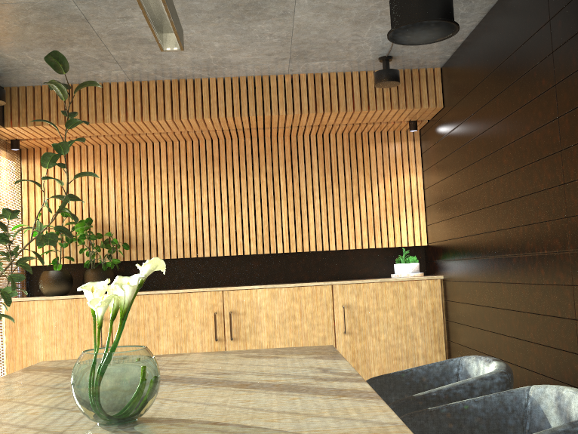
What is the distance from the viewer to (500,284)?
5670 mm

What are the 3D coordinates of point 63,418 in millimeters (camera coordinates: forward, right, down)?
(2332, -788, 705)

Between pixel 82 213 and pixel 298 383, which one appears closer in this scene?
pixel 298 383

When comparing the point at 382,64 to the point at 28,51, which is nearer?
the point at 28,51

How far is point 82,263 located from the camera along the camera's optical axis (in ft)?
26.2

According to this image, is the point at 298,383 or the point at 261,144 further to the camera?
the point at 261,144

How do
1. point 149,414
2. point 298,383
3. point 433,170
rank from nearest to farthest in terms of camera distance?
point 149,414 → point 298,383 → point 433,170

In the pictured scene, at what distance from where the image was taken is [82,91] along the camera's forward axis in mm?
7032

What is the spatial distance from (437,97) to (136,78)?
3179 mm

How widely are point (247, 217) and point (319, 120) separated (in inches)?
60.6

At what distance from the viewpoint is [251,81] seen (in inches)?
279

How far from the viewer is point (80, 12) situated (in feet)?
17.0

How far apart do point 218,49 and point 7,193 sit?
320 centimetres

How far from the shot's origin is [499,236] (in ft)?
18.5

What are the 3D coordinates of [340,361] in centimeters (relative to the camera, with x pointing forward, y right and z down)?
(341, 26, 74)

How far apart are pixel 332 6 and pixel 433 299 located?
360cm

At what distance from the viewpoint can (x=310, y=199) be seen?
815 centimetres

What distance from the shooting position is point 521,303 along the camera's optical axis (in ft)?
17.1

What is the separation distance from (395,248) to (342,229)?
731mm

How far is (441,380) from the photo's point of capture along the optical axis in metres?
3.41

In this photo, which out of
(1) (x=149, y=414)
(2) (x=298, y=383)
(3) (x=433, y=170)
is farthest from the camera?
(3) (x=433, y=170)

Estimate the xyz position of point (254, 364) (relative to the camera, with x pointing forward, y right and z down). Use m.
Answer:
(3.50, -0.18, 0.77)

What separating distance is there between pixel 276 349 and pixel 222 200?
13.7 ft
